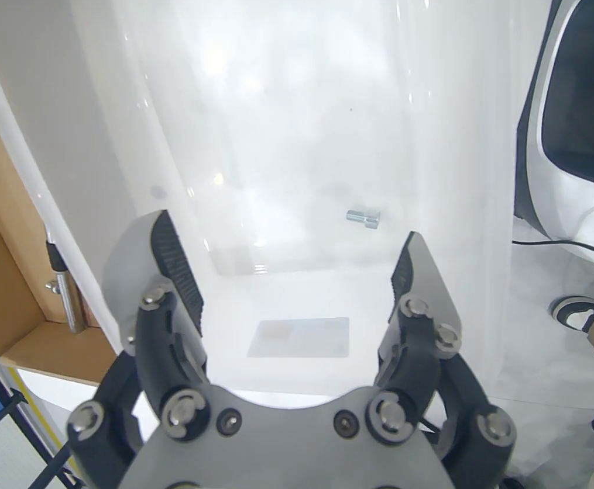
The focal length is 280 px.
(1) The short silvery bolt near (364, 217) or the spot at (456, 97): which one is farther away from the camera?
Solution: short silvery bolt near (364, 217)
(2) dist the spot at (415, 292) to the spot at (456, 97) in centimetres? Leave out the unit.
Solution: 12
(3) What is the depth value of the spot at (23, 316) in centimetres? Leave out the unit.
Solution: 31
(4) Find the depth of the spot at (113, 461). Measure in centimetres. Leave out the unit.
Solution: 6
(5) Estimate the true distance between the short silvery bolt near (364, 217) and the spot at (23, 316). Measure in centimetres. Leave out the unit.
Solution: 41
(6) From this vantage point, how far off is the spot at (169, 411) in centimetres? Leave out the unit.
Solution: 6
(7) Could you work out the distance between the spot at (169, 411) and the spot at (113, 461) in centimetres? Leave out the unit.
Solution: 2
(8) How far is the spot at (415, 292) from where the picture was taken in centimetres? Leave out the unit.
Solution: 10
